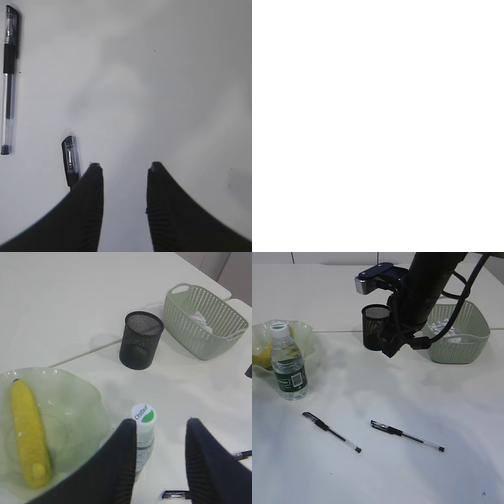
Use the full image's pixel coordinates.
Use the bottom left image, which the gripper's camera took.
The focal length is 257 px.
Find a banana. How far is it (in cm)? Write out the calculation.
Position in the image: (28, 433)
Opposite edges: (21, 379), (39, 488)
Span in the image = √((39 − 21)² + (488 − 379)²) = 110 px
True span ≈ 17.4 cm
Depth = focal length × true span ÷ span in the image = 257 × 17.4 ÷ 110 = 40.7 cm
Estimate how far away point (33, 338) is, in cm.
57.4
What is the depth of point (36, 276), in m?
0.735
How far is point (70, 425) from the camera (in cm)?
44.8
